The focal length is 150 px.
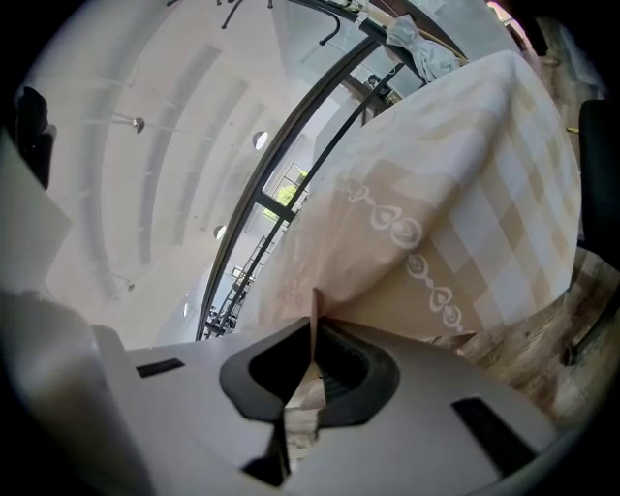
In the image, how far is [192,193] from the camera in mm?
3245

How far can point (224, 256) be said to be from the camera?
622mm

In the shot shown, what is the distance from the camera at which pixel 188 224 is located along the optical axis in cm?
368.4

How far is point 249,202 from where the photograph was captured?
1.822ft

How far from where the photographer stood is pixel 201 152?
2.695 metres

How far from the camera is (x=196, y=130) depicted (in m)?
2.165

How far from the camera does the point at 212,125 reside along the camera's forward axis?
244.3cm
